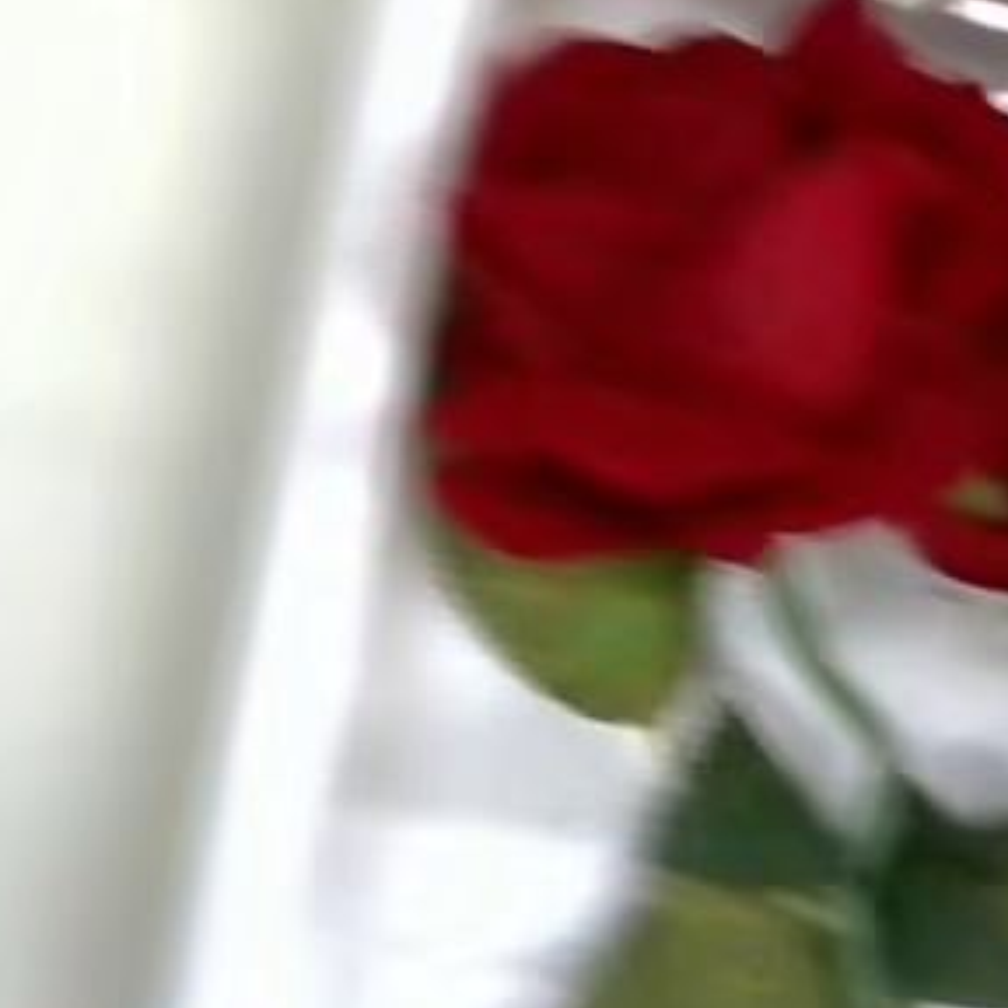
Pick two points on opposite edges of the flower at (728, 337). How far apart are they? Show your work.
Actual size ~ 7.0 cm
Edges: (728, 36), (728, 558)
Apparent size = 558 - 36 = 522 px
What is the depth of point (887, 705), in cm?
23.8
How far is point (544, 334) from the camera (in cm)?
17.7
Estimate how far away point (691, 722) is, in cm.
23.3
